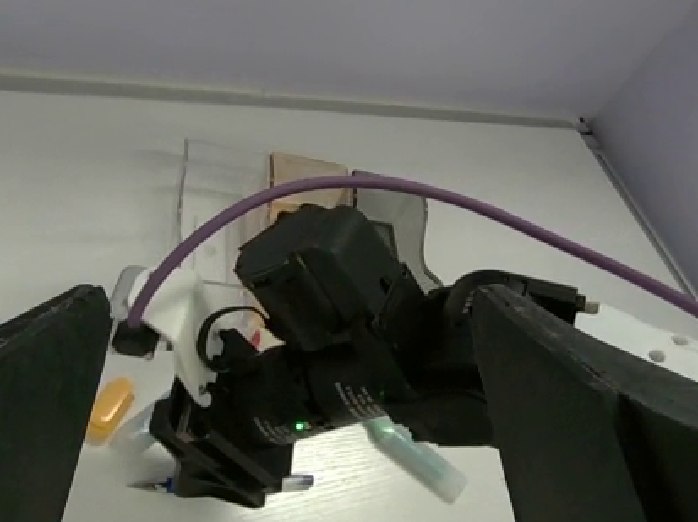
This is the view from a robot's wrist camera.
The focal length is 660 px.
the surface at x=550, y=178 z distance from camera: 89.6 centimeters
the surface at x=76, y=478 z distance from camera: 45.6 centimeters
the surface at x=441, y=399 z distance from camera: 30.8 centimeters
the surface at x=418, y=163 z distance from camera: 80.5 centimeters
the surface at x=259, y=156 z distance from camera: 70.0 centimeters
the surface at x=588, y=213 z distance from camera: 88.1 centimeters
